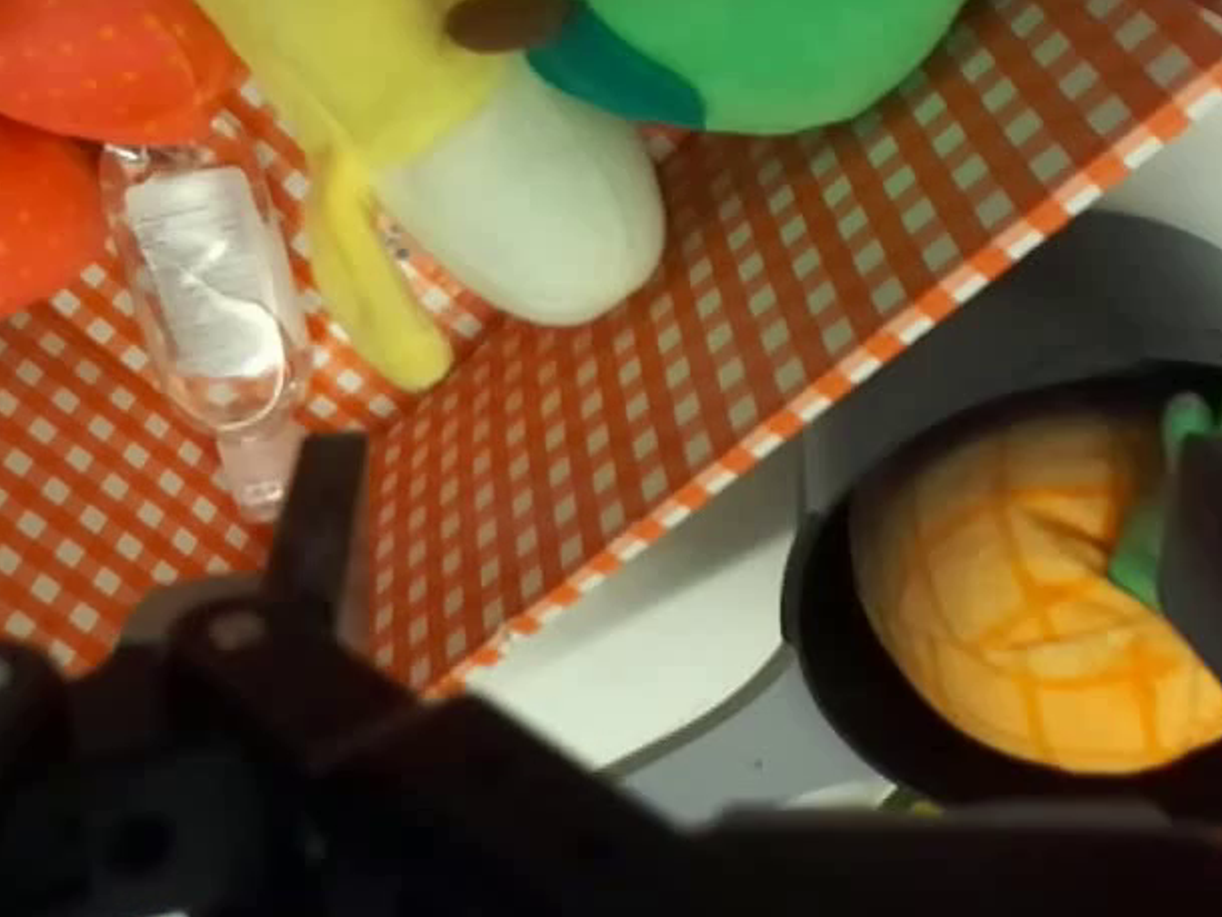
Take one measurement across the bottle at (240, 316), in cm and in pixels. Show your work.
Real size ~ 3.7 cm
Edges: (146, 347), (297, 299)
Apparent size = sqrt((297 - 146)**2 + (347 - 299)**2) = 158 px
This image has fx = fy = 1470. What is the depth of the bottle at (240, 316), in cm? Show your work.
Depth = focal length * real size / apparent size = 1470 * 3.7 / 158 = 34.4 cm
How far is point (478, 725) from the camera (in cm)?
9.6
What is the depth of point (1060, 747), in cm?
26.8
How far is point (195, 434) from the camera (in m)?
0.365
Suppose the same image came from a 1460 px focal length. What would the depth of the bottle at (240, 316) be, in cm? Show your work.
Depth = focal length * real size / apparent size = 1460 * 3.7 / 158 = 34.2 cm
